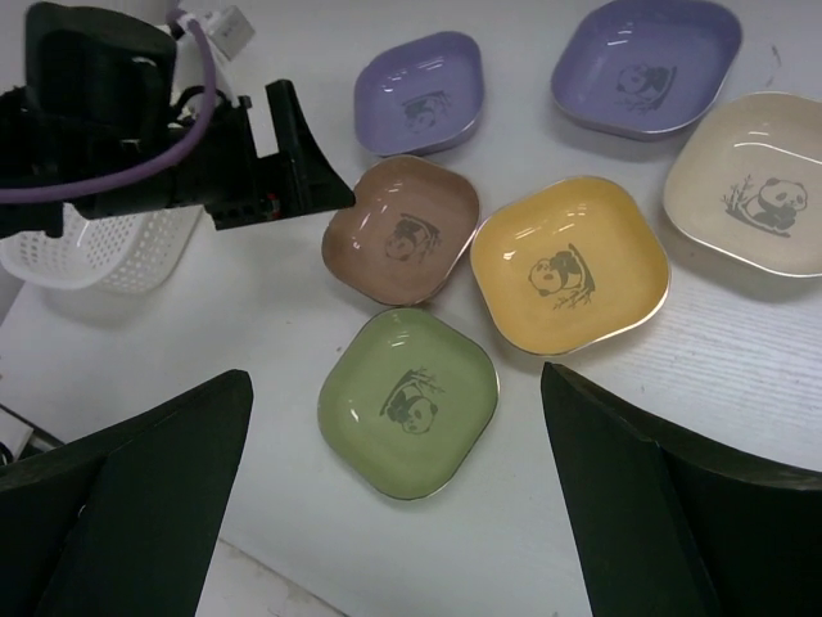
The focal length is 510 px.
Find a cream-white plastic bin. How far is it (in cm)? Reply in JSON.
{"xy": [130, 253], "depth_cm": 53.2}
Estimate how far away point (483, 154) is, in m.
0.512
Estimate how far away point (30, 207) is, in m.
0.283
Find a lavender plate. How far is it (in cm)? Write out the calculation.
Pixel: (644, 67)
Endpoints: (577, 30), (717, 96)
Size in pixels = sqrt((717 - 577)^2 + (96 - 30)^2) = 155 px
True size: about 14.3 cm
Distance from the camera = focal length * true size / size in pixels = 510 * 14.3 / 155 = 47.1 cm
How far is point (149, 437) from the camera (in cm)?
9.4
